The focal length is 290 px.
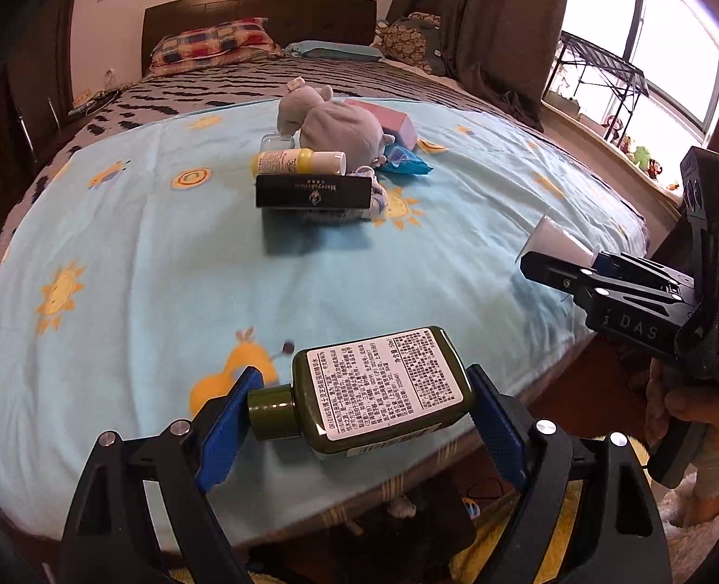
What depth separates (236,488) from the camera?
10.0cm

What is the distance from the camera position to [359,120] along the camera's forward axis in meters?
0.224

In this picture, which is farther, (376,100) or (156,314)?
(376,100)

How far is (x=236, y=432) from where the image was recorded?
84 millimetres

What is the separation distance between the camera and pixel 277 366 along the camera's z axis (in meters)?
0.132

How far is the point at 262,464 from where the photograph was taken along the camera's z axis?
0.350ft

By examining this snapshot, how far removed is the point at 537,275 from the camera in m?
0.153

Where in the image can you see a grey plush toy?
(336, 126)

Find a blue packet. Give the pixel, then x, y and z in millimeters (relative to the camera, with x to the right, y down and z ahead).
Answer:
[403, 161], at (42, -125, 252)

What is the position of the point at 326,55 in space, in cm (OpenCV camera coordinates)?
(-17.8, -123.9, 111.6)

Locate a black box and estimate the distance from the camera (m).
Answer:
[313, 191], 0.158 m

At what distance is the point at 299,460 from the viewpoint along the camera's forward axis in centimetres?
11.2

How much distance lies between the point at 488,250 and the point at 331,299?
0.133 metres

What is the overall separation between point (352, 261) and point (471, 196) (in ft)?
0.537

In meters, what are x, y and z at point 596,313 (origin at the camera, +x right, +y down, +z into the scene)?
(0.110, 0.010, 0.099)

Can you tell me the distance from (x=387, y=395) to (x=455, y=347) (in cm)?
7.8

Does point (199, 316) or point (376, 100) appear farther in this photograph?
point (376, 100)

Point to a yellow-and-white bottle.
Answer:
[299,161]

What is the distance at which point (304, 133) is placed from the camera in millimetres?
230

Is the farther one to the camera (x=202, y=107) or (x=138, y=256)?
(x=202, y=107)

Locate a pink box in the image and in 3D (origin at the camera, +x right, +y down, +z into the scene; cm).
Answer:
[387,120], at (2.8, -17.5, 25.2)

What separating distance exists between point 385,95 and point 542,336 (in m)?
0.619

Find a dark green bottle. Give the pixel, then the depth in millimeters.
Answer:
[378, 389], 92 millimeters
